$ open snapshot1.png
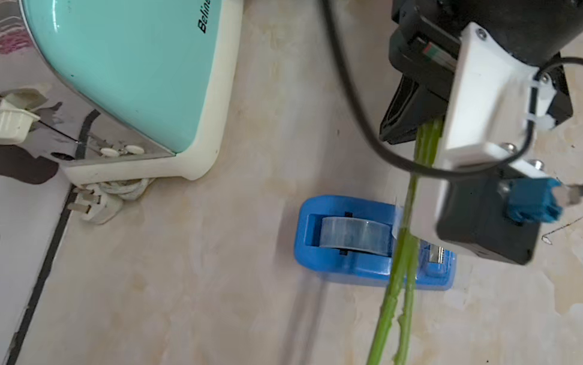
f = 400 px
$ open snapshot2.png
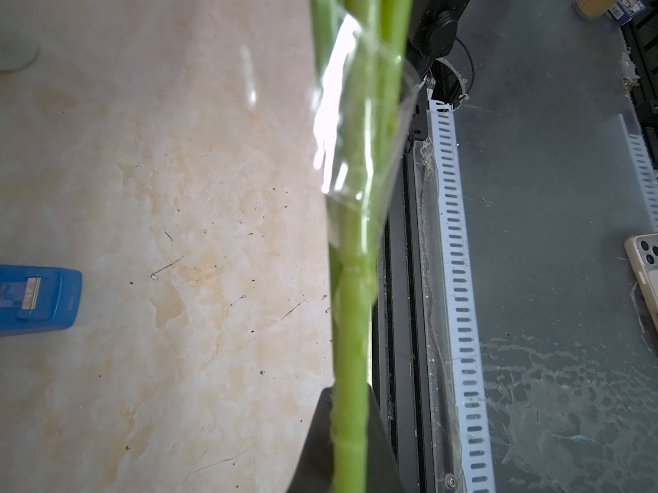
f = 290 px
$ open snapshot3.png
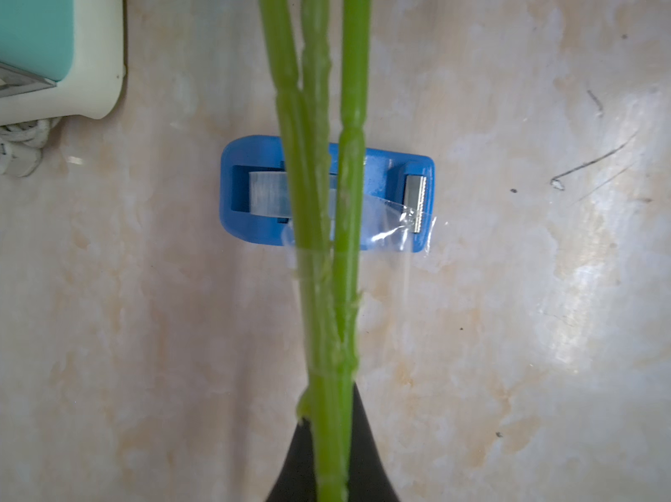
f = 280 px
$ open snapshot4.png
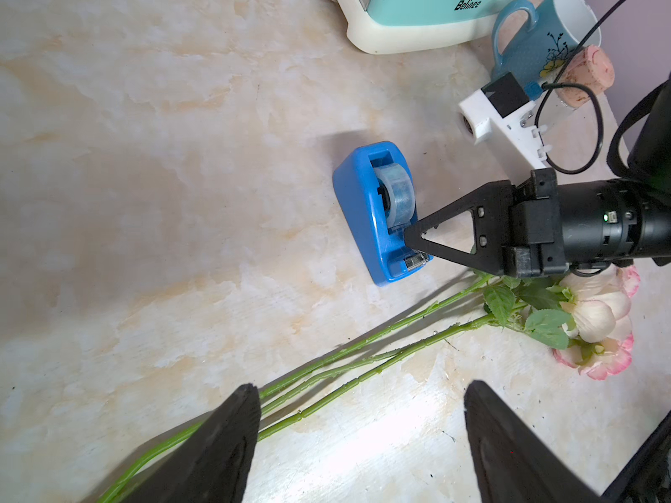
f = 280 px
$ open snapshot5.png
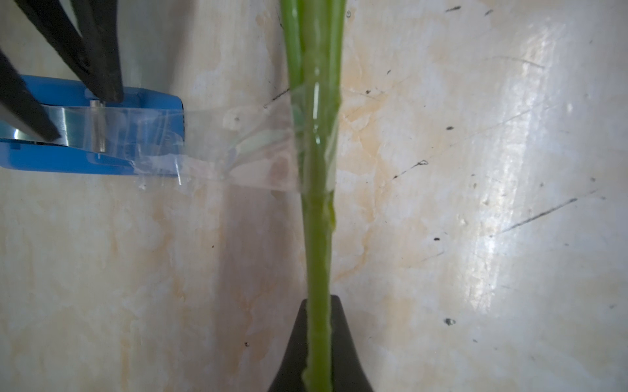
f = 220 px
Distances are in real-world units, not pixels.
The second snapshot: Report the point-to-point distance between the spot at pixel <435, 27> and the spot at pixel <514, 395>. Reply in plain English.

I get 0.399 m.

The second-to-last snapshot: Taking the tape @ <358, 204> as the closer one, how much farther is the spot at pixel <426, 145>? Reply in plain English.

0.077 m.

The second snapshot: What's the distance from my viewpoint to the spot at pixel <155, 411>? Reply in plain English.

It's about 0.281 m away.

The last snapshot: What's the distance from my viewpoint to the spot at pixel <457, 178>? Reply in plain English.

Around 0.105 m.

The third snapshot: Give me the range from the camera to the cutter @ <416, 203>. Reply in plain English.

The camera is 0.135 m from the cutter @ <416, 203>.

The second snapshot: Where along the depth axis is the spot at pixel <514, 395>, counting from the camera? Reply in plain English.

About 0.336 m.

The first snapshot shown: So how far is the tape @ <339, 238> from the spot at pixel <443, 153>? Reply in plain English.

Approximately 0.122 m.

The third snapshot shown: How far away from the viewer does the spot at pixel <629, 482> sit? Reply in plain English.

Depth: 0.168 m.

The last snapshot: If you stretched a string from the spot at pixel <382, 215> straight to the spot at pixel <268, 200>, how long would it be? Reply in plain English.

approx 0.068 m

